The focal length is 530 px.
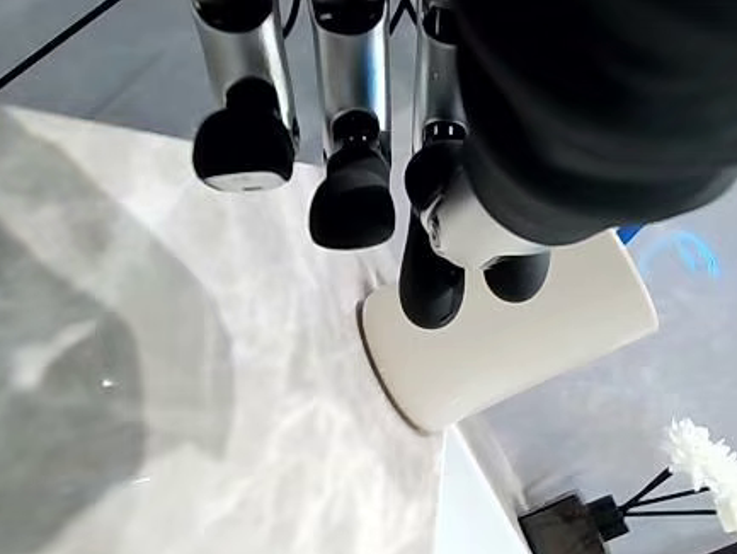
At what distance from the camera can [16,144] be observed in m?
0.133

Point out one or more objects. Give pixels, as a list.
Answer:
- cream cup (533, 334)

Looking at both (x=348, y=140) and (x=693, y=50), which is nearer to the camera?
(x=693, y=50)

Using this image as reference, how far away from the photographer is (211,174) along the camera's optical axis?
0.120 meters

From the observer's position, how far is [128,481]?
11.3cm

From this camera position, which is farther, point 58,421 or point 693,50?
point 58,421

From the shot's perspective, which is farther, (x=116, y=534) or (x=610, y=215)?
(x=116, y=534)

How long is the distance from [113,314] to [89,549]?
2.00 inches

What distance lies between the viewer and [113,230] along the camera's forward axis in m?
0.145

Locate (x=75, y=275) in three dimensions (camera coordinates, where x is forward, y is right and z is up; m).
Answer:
(0.128, -0.064, 0.001)

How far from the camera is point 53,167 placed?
0.458 feet

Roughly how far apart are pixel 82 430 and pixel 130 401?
14 mm

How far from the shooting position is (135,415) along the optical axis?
0.123 meters

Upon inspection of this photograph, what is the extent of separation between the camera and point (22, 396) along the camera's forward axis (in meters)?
0.103

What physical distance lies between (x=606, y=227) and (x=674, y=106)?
1.11 inches

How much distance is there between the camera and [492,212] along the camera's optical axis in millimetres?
84

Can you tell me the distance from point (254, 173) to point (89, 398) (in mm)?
56

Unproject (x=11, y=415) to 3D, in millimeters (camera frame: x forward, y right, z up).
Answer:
(99, -60, -23)
